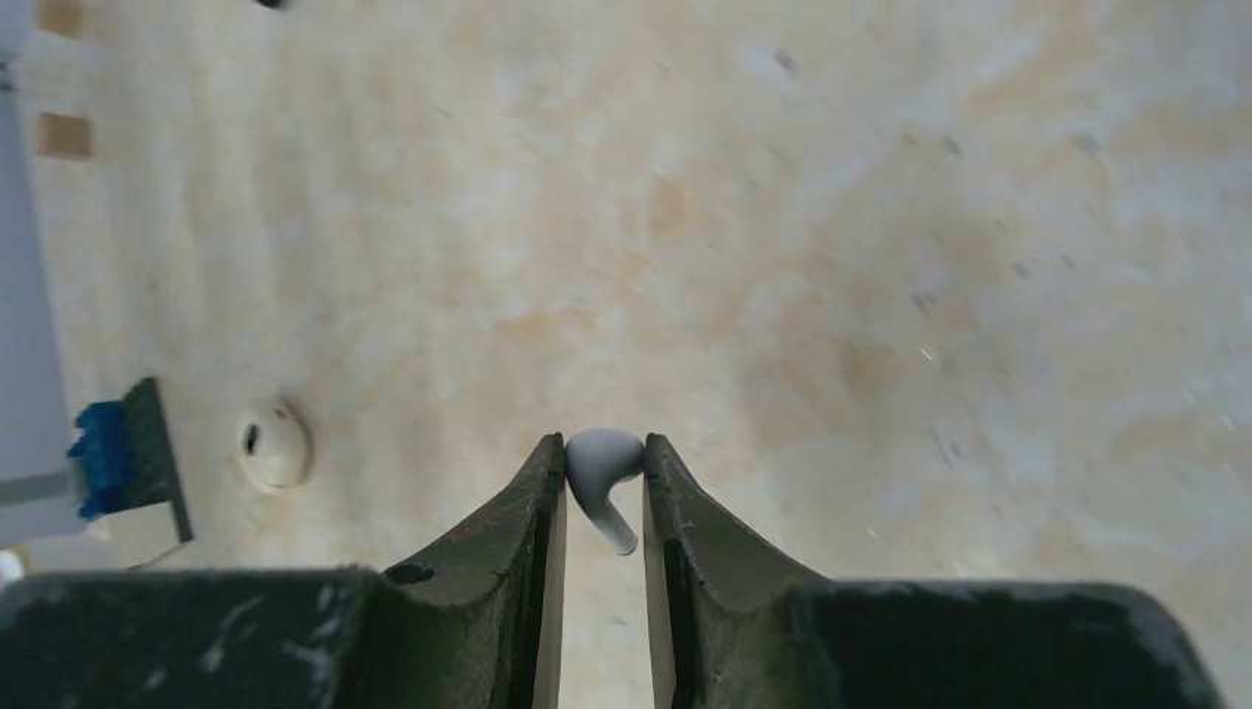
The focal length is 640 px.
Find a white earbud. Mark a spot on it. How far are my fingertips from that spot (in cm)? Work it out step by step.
Where the fingertips would meet: pixel (609, 447), depth ≈ 14.9 cm
White earbud: pixel (601, 449), depth ≈ 14.2 cm
Ahead = object depth - fingertip depth = 14.2 - 14.9 = -0.7 cm
Right of the fingertips ≈ -0.2 cm
Down from the fingertips ≈ 0.0 cm
Straight-line distance = √(ahead² + right² + down²) = √((-0.7)² + (-0.2)² + 0.0²) = 0.7 cm
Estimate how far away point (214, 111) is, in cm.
40.5
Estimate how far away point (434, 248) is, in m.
0.289
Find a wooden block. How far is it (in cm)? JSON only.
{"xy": [62, 132], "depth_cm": 51.8}
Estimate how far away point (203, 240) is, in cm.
42.5
